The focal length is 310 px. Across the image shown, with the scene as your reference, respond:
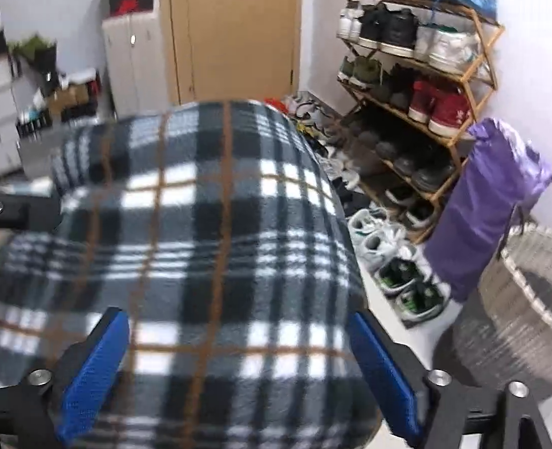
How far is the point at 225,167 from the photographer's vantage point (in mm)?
161

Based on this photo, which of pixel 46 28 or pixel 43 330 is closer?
pixel 43 330

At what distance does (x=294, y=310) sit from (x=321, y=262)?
0.026 m

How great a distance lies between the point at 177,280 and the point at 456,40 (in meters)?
0.892

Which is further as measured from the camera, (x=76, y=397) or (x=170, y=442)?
(x=170, y=442)

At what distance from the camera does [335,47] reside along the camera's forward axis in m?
1.557

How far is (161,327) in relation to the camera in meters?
0.121

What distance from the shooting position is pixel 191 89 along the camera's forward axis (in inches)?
70.87

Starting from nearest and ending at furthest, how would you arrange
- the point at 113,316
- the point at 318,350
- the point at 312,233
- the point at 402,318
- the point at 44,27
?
1. the point at 113,316
2. the point at 318,350
3. the point at 312,233
4. the point at 402,318
5. the point at 44,27

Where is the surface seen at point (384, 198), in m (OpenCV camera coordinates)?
(0.429, -0.100, 1.174)

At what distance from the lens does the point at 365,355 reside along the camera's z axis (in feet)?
0.316

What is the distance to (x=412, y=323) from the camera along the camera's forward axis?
83.5cm

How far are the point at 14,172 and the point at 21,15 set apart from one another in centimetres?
95.2

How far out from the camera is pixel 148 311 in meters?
0.124

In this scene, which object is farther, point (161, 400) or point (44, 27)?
point (44, 27)

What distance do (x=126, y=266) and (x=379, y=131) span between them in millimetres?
1182

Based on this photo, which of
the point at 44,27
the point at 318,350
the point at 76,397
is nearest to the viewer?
the point at 76,397

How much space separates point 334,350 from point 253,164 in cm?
10.0

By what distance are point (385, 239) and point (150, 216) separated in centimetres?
88.6

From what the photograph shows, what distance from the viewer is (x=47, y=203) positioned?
5.75 inches

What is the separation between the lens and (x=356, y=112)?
127.8 centimetres

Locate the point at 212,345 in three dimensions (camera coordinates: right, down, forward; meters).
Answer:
(-0.025, 0.049, 0.118)

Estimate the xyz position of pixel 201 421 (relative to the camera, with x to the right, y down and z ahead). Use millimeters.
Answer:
(-27, 75, 99)
